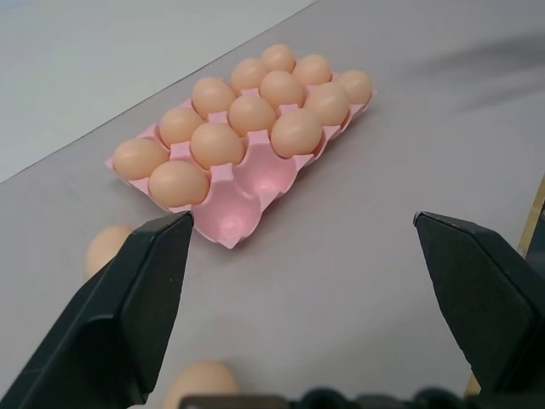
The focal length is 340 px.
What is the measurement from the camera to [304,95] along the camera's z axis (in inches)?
12.25

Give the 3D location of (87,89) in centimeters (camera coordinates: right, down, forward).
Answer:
(-20.9, -13.1, 37.2)

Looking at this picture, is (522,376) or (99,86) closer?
(522,376)

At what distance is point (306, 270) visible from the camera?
0.749 ft

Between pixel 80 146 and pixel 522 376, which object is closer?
pixel 522 376

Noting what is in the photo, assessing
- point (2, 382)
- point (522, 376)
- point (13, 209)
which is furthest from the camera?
point (13, 209)

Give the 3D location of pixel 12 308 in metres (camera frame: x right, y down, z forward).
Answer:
(-0.170, 0.067, 0.215)

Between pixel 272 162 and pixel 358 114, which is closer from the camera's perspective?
pixel 272 162

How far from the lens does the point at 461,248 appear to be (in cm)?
8.1

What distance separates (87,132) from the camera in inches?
12.84

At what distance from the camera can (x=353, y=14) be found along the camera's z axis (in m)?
0.48

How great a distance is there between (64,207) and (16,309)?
0.09 m

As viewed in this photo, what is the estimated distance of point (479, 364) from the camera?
0.239 feet

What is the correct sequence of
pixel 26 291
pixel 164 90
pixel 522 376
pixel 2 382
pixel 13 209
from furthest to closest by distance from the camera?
pixel 164 90 > pixel 13 209 > pixel 26 291 > pixel 2 382 > pixel 522 376

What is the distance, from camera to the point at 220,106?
29.3cm

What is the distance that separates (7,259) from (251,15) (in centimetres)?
42.4

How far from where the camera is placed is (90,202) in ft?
0.89

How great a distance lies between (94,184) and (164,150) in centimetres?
7.4

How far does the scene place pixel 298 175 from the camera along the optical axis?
0.951ft

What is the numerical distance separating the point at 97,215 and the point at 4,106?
0.21 meters

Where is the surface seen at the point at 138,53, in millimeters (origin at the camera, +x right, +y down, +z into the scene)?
(-170, -194, 418)

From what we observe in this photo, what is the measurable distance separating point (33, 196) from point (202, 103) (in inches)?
6.34

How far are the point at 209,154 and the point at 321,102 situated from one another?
0.346 ft
